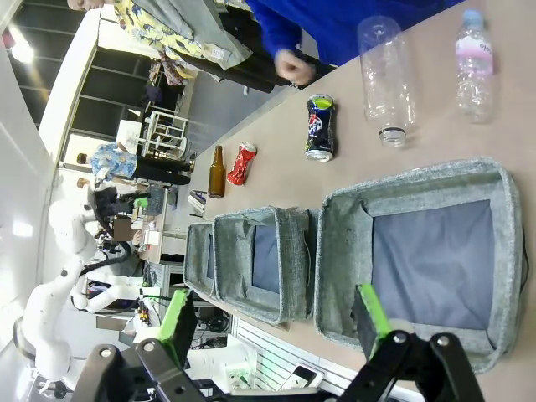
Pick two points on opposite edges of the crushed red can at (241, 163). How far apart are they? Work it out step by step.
Real size: about 12.7 cm
Edges: (233, 184), (249, 144)
Size in pixels = sqrt((249 - 233)^2 + (184 - 144)^2) = 43 px
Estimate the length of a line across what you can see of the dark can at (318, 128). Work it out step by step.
Real size: about 4.5 cm
Edges: (308, 128), (331, 128)
Size in pixels = 331 - 308 = 23 px
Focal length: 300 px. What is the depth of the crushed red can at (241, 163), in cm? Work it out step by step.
Distance from the camera = focal length * real size / size in pixels = 300 * 12.7 / 43 = 88.6 cm
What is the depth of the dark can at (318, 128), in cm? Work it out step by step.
Distance from the camera = focal length * real size / size in pixels = 300 * 4.5 / 23 = 58.7 cm
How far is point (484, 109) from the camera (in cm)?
30.8
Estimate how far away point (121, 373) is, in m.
0.08
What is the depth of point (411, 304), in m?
0.38
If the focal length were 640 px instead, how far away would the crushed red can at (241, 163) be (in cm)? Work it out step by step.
Distance from the camera = focal length * real size / size in pixels = 640 * 12.7 / 43 = 189.0 cm
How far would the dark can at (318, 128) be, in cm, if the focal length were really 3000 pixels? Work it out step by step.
Distance from the camera = focal length * real size / size in pixels = 3000 * 4.5 / 23 = 587.0 cm
